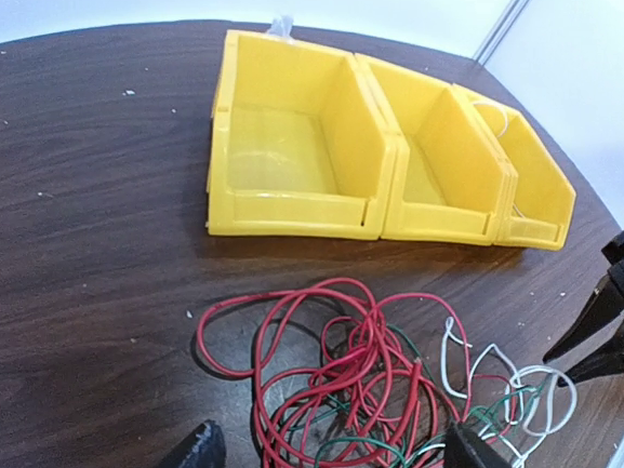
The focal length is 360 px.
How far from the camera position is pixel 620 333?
0.520 feet

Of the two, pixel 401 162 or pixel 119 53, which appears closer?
pixel 401 162

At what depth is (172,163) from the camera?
27.8 cm

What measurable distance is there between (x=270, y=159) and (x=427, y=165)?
0.176 metres

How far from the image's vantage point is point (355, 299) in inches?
9.66

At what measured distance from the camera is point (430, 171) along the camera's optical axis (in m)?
0.375

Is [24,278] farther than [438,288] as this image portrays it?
No

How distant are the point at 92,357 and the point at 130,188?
12.9 cm

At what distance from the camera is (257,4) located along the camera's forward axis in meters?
0.486

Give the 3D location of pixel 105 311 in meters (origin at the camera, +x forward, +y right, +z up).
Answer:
(0.196, -0.127, -0.046)

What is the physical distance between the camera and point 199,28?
42.7cm

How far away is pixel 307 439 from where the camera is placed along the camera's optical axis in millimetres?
189

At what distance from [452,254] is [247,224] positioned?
0.630 ft

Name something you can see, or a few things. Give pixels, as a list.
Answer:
- red cable (354,378)

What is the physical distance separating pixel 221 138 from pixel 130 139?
0.419ft

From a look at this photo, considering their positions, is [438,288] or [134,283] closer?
[134,283]

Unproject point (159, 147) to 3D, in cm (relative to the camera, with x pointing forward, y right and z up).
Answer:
(28.4, -12.8, 7.3)

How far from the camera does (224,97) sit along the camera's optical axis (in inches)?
8.63
